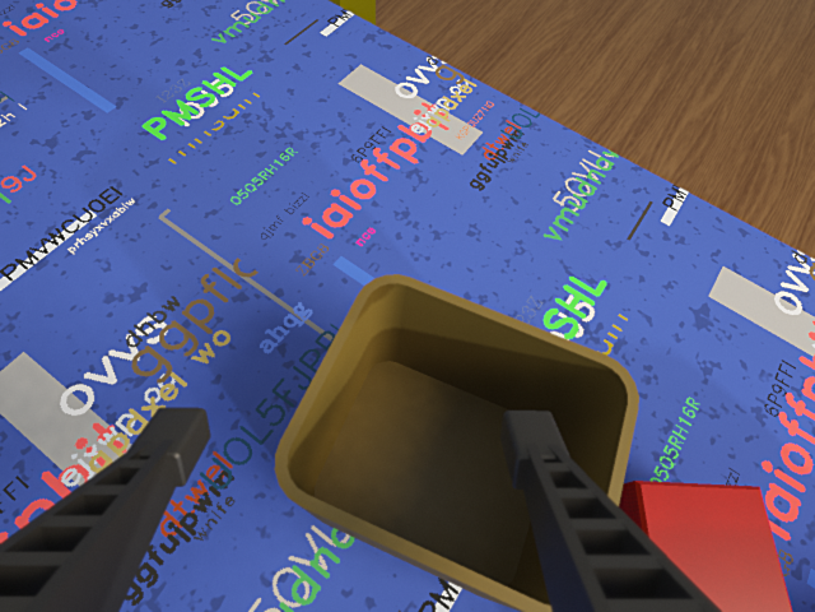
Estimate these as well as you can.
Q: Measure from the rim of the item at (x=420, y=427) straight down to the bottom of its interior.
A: 0.068 meters
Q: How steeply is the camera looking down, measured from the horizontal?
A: 63 degrees
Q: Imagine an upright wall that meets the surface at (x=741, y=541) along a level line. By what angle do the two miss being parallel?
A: 90 degrees
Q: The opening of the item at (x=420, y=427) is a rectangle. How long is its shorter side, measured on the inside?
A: 0.064 meters
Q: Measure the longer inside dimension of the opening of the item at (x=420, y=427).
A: 0.080 meters
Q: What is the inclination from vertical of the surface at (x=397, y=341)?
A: 0 degrees
